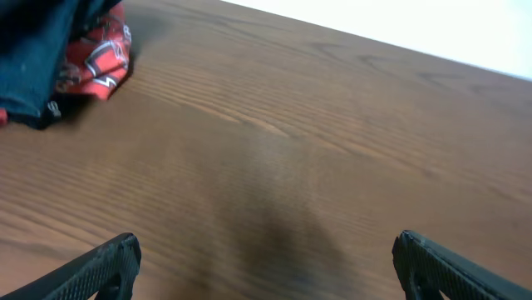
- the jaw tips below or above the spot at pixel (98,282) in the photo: Above.
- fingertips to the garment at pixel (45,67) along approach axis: 17.3 cm.
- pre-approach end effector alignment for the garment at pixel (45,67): Left: 19.7 cm / up: 3.4 cm.
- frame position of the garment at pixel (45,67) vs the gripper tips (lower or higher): Higher.
